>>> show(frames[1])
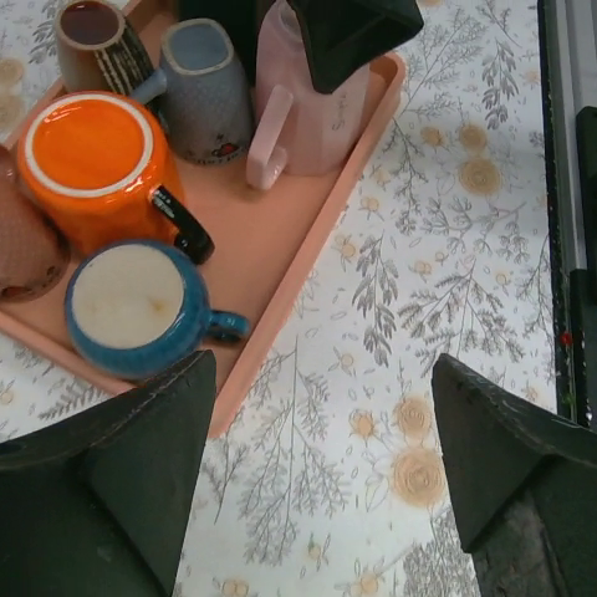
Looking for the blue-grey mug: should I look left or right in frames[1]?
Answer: Left.
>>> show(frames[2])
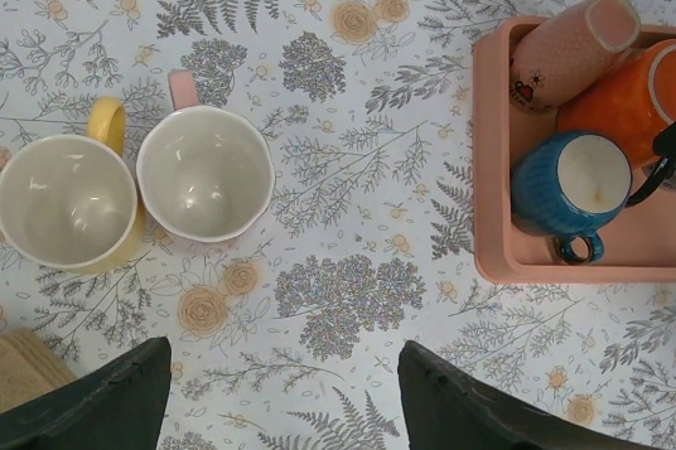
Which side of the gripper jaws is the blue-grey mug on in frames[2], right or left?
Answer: Right.
